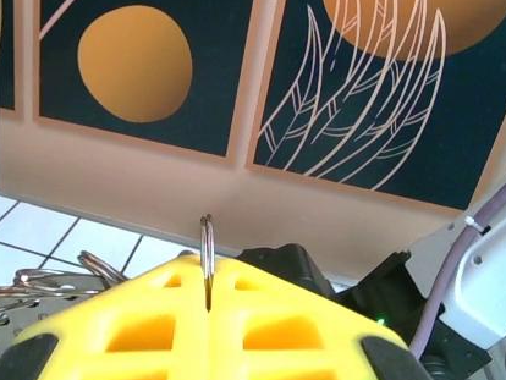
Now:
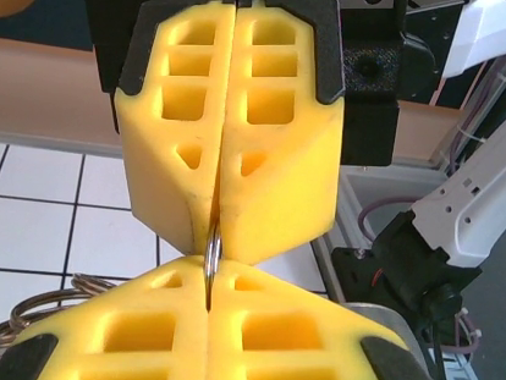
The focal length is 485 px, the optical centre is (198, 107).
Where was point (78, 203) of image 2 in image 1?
hidden
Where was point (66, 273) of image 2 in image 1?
hidden
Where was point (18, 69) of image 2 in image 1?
[160, 168]
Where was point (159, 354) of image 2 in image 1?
on the gripper
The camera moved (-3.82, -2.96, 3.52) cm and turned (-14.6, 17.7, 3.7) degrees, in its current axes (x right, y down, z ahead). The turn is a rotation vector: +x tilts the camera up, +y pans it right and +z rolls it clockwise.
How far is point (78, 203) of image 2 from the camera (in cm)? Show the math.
Match in image 1: hidden, so can't triangulate
Depth ≈ 58.9 cm
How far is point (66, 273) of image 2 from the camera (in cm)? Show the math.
Match in image 1: hidden, so can't triangulate
Depth ≈ 50.6 cm
